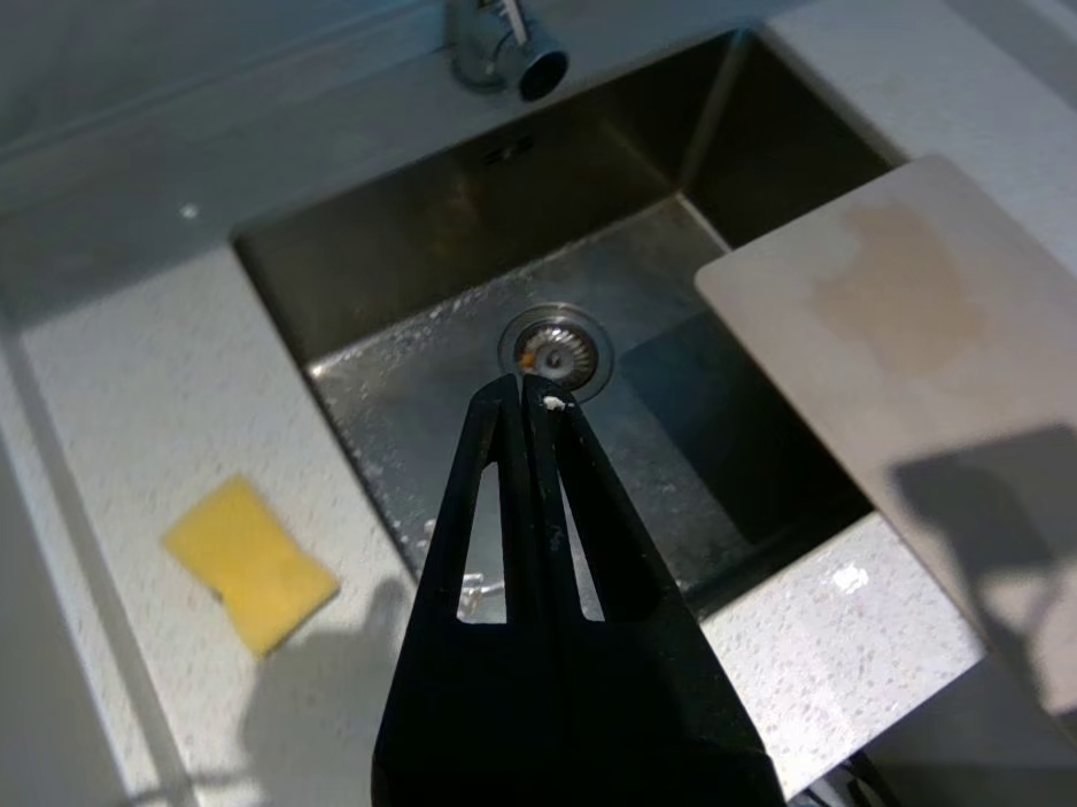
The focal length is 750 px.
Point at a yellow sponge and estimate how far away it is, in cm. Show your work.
Location: (227, 541)
Opposite edges: (195, 507), (300, 623)
Size in the image = √((300 - 195)² + (623 - 507)²) = 156 px
Physical size ≈ 8.9 cm
Depth = focal length · physical size / size in the image = 750 · 8.9 / 156 = 42.8 cm
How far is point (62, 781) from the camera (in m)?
0.292
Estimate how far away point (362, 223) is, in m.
0.586
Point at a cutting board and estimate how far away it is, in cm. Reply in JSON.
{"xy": [993, 405], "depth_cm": 47.6}
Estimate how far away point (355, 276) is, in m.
0.632
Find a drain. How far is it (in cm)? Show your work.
Location: (555, 346)
Opposite edges: (507, 325), (611, 368)
Size in the image = √((611 - 507)² + (368 - 325)²) = 113 px
Physical size ≈ 11.0 cm
Depth = focal length · physical size / size in the image = 750 · 11.0 / 113 = 73.0 cm
